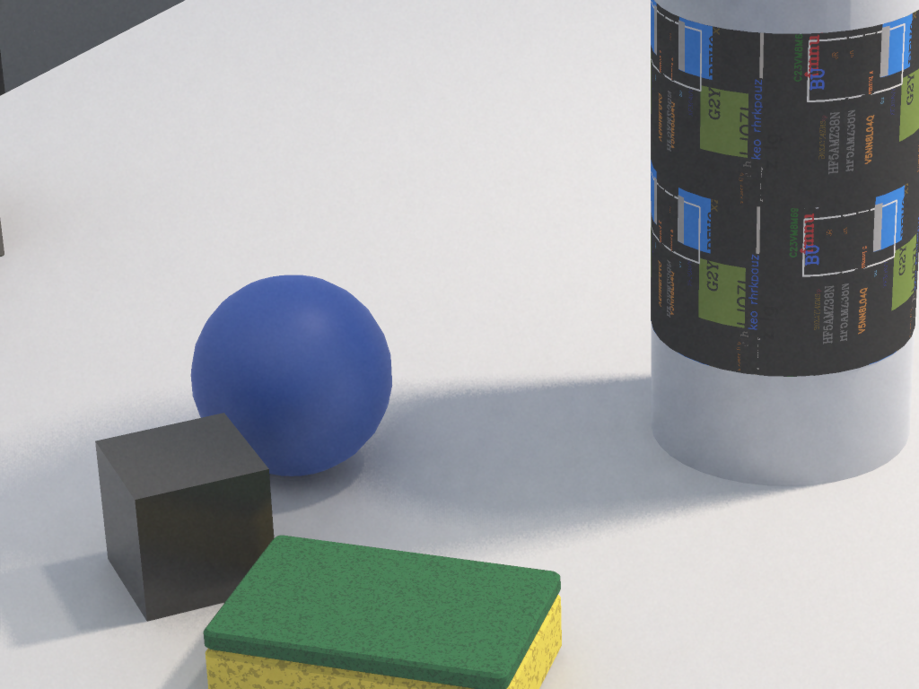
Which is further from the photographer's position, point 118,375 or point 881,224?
point 118,375

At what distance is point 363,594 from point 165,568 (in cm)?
7.0

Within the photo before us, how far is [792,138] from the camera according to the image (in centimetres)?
77.2

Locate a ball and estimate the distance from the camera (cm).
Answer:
[294, 371], 80.2 cm

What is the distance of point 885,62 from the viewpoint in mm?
770

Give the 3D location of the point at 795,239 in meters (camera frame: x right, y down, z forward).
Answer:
(0.105, -0.033, 0.786)

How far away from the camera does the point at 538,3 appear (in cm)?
129.8

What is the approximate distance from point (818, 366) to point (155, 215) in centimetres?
35.2

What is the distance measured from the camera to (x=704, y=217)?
2.609 feet

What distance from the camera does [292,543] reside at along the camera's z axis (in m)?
0.749

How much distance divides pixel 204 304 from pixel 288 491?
0.158 m

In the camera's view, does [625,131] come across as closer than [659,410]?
No

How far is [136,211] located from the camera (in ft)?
3.474

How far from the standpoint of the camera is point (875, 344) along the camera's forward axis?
0.811 metres

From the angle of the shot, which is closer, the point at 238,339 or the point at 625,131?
the point at 238,339

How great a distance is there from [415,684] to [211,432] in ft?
0.423

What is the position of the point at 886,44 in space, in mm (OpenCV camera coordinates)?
(130, -92, 767)

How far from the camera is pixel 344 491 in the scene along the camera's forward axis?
2.726 ft
